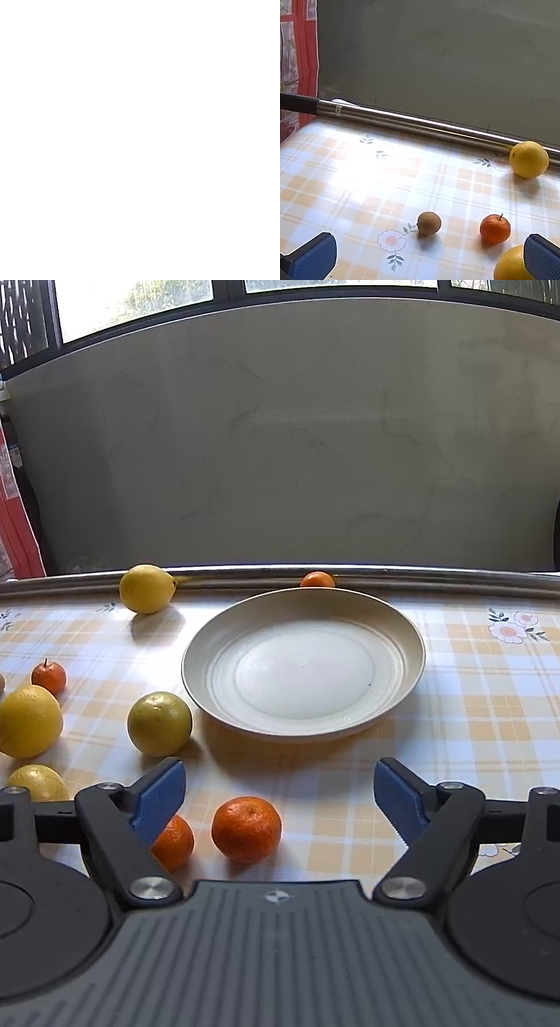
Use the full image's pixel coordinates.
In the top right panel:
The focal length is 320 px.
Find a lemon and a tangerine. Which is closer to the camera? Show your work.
Lemon: at (513, 274), depth ≈ 27.1 cm
Tangerine: at (495, 228), depth ≈ 34.3 cm
Compare the depths: 27.1 < 34.3
Closer to the camera: lemon
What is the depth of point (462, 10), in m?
1.290
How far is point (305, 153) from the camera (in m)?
0.444
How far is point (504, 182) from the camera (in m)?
0.453
